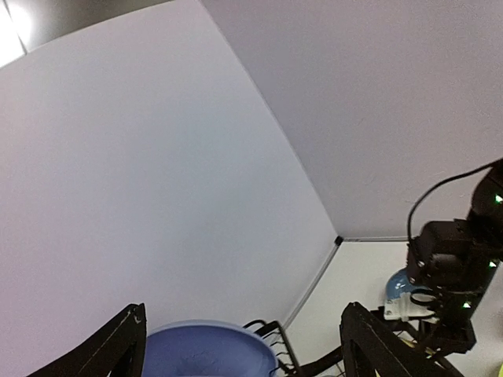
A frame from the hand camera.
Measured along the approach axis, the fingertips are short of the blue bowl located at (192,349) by 0.106 meters.
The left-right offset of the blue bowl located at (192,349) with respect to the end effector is 0.063 meters left.
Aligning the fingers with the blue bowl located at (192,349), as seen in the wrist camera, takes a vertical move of 0.217 meters down.
